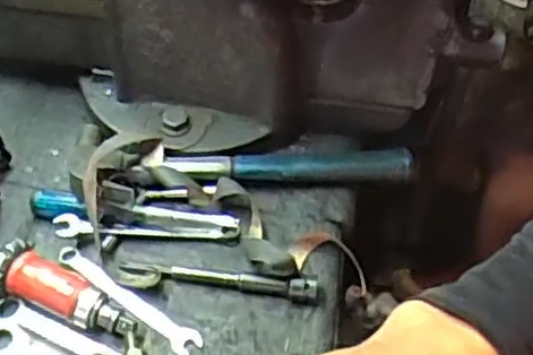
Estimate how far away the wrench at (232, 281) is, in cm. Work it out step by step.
Edges: (120, 274), (323, 293)
Actual span parallel to the image plane ≈ 18.0 cm
Span in pixels = √((323 − 120)² + (293 − 274)²) = 204 px
Focal length ≈ 750 px
Depth = focal length × actual span ÷ span in pixels = 750 × 18.0 ÷ 204 = 66.2 cm
